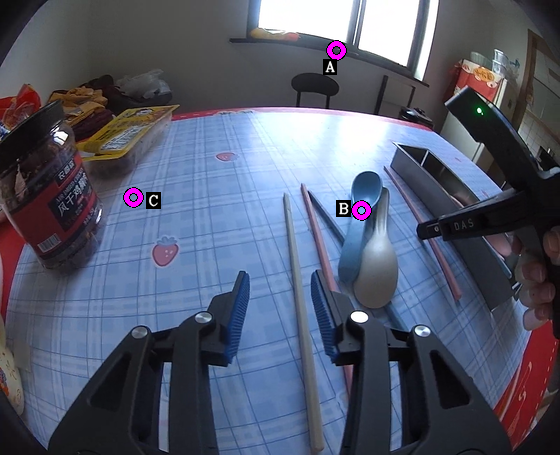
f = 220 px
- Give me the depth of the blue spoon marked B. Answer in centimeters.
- roughly 20.5cm
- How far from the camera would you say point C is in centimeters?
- roughly 20.1cm
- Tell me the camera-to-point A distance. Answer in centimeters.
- roughly 92.2cm
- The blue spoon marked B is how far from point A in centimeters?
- roughly 125.9cm
